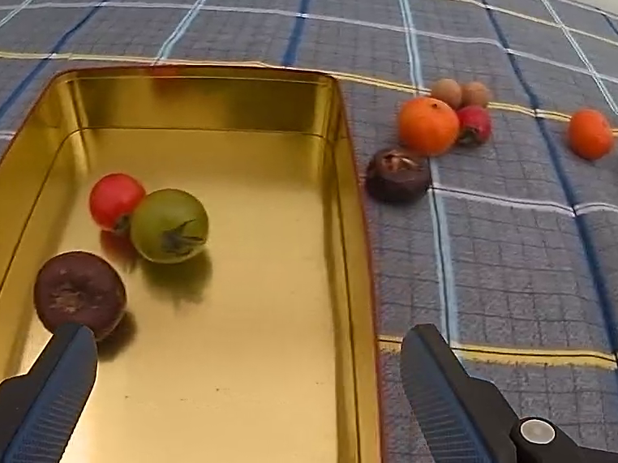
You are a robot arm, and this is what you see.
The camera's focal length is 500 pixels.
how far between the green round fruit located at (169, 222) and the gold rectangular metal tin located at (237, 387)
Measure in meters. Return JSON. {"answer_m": 0.081}
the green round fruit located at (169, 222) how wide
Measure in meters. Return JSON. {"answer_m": 0.037}
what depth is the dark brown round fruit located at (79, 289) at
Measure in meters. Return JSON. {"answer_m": 0.207}
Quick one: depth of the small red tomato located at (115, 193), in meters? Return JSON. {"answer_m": 0.248}
